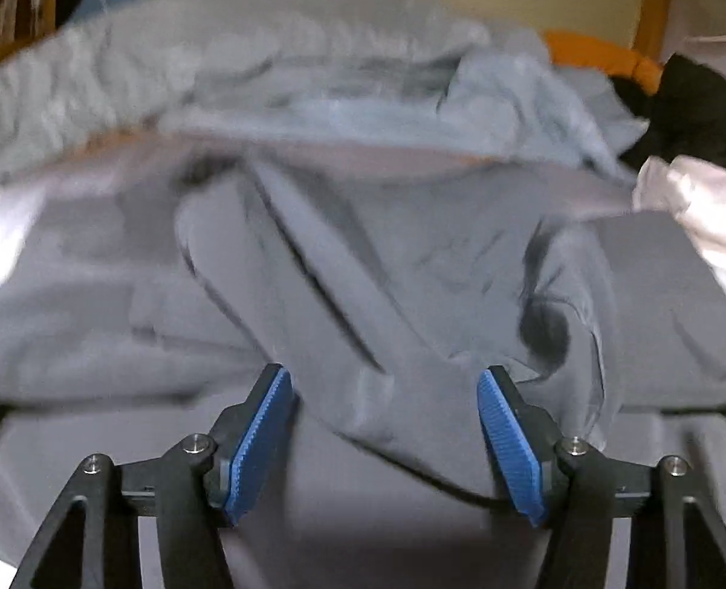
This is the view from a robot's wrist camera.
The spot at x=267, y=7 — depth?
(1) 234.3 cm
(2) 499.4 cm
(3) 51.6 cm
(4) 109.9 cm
3

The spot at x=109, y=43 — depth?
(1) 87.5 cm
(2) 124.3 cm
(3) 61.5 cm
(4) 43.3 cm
4

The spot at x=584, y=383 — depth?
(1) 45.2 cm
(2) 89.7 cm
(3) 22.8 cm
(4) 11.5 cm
4

